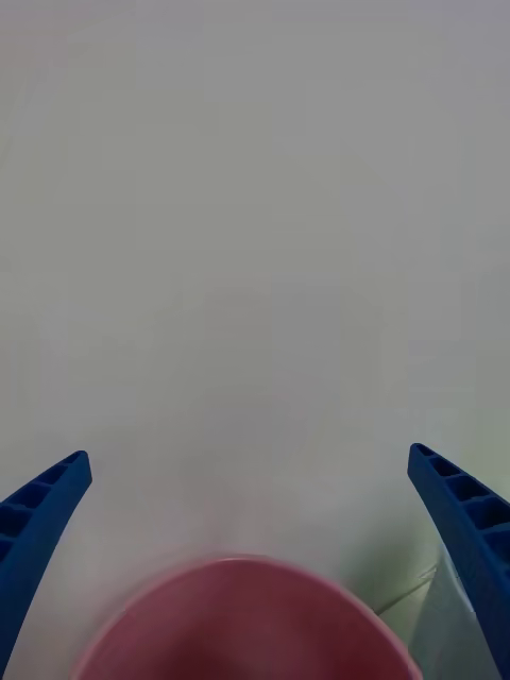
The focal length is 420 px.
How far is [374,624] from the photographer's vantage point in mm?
224

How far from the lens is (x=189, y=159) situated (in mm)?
170

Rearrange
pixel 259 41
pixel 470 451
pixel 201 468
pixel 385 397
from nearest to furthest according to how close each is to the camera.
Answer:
pixel 259 41
pixel 201 468
pixel 385 397
pixel 470 451

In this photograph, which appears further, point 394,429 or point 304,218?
point 394,429

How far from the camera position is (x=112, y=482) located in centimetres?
19.6

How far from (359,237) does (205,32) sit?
0.12 meters

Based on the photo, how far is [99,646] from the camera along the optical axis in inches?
7.65

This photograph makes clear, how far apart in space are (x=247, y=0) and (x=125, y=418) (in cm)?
18.1

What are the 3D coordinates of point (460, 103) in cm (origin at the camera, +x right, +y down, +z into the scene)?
(11.7, -13.4, 23.3)

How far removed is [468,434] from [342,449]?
0.14 metres

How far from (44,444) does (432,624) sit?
0.895 feet

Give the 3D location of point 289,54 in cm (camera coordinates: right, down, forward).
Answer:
(1.6, -12.5, 18.0)

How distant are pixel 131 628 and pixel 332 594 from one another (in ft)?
0.36

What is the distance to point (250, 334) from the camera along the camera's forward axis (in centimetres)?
20.8

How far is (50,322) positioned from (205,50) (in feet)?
0.40

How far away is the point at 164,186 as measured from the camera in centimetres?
16.8

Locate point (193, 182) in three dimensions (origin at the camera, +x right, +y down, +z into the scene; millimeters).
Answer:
(-25, -67, 173)

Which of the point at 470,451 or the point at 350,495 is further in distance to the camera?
the point at 470,451

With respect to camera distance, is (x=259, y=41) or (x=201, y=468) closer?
(x=259, y=41)

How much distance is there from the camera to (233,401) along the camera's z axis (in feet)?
0.71

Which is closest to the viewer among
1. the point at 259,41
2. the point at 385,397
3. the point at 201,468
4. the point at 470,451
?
the point at 259,41

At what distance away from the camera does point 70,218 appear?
155 millimetres

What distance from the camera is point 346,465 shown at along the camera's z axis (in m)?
0.28
